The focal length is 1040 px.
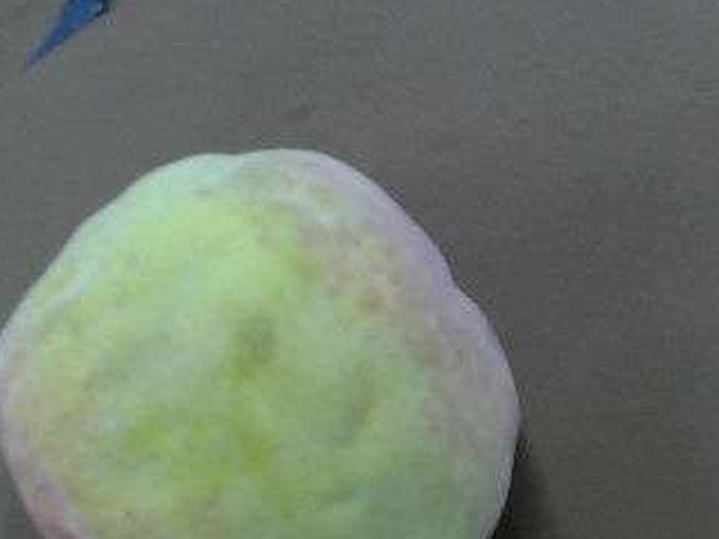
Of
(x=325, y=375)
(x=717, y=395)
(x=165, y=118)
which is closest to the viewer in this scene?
(x=325, y=375)

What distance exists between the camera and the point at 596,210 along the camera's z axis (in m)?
0.182

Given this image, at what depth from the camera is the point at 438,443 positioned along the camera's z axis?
0.132m

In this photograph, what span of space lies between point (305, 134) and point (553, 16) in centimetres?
4.9

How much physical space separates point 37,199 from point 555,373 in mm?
104

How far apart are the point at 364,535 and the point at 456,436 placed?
1.7 centimetres

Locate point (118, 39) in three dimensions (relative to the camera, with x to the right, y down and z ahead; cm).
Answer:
(-4.6, -4.4, 20.0)

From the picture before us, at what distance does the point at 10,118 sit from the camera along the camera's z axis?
20.5 centimetres

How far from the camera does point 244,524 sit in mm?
128

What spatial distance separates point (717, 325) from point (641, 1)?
5.8 centimetres

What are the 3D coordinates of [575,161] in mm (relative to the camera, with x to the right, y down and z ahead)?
(38, -19, 182)

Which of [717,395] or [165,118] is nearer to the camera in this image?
[717,395]

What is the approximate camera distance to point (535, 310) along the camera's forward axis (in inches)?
7.25

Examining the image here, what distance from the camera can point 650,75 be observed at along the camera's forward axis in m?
0.179

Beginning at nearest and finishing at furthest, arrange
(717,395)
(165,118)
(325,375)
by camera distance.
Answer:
1. (325,375)
2. (717,395)
3. (165,118)

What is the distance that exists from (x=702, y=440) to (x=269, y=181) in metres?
0.091

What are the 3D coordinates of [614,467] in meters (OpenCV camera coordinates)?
(0.045, 0.035, 0.182)

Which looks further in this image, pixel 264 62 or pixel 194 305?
pixel 264 62

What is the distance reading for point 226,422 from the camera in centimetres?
12.7

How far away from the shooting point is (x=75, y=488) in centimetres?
13.2

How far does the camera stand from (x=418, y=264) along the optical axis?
0.470ft

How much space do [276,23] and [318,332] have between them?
8.5cm
